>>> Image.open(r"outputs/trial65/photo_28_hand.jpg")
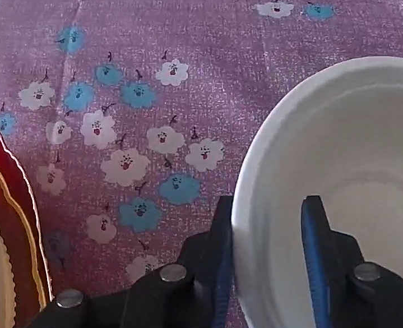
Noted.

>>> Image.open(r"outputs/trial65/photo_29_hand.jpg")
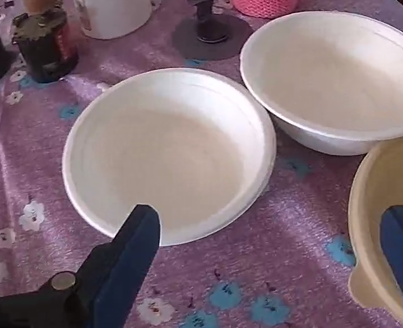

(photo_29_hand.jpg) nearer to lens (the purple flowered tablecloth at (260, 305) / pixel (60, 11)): purple flowered tablecloth at (260, 305)
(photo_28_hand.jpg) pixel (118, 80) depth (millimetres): 212
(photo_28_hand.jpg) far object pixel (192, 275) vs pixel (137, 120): pixel (137, 120)
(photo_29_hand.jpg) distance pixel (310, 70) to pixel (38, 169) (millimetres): 241
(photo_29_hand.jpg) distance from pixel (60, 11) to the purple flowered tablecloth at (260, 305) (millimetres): 308
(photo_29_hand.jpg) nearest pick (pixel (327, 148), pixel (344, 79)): pixel (327, 148)
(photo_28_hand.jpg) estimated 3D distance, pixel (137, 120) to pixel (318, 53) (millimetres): 122
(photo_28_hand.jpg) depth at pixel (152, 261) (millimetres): 168
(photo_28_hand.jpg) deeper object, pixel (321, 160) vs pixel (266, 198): pixel (321, 160)
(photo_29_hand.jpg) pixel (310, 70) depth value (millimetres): 275
